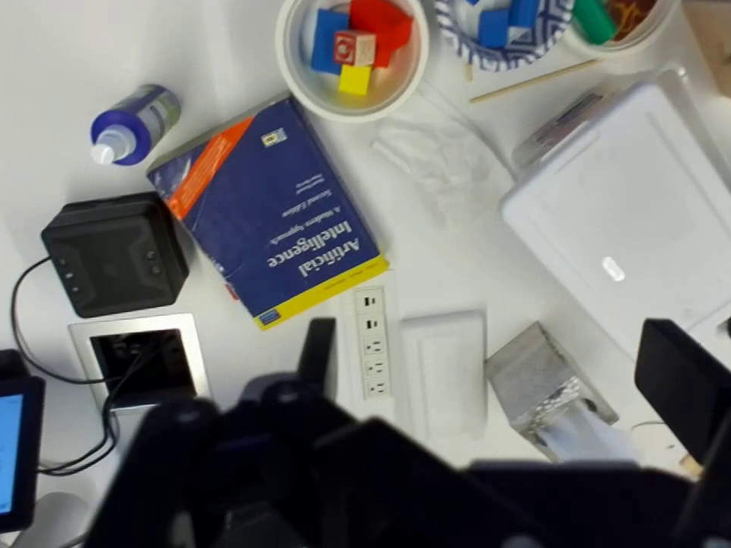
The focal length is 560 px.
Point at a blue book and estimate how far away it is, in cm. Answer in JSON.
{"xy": [282, 206], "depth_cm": 65.5}
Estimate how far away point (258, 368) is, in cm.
82.3
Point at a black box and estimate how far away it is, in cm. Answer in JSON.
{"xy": [112, 257], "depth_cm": 62.8}
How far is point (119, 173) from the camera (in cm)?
65.3
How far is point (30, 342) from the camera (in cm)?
74.4
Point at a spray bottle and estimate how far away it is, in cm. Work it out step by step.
Position in the image: (138, 122)
Edges: (119, 103), (150, 152)
Size in the image = sqrt((150 - 119)^2 + (152 - 103)^2) = 58 px
True size: about 5.5 cm
Depth = focal length * true size / size in the image = 560 * 5.5 / 58 = 53.1 cm
